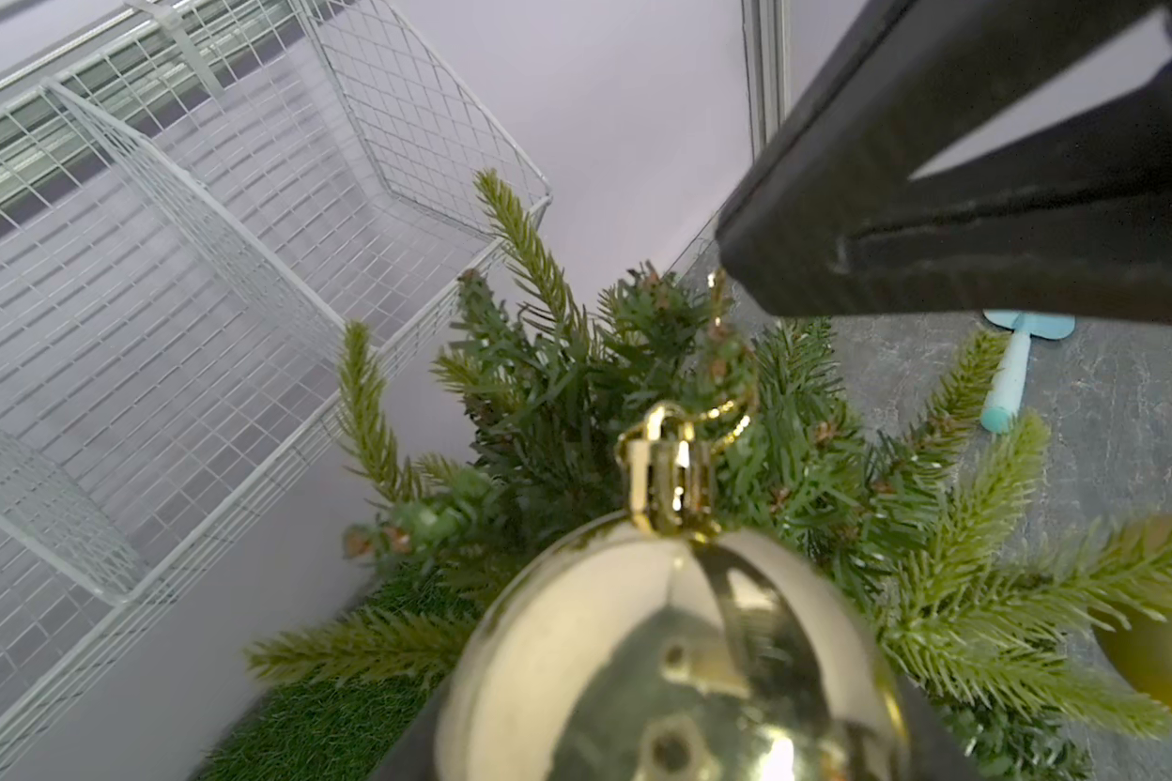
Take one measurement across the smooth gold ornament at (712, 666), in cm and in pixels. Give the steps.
Real size ~ 5.0 cm
Edges: (459, 666), (886, 667)
Apparent size = sqrt((886 - 459)**2 + (667 - 666)**2) = 427 px
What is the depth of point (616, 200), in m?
0.623
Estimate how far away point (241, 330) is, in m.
0.387
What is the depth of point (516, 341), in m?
0.136
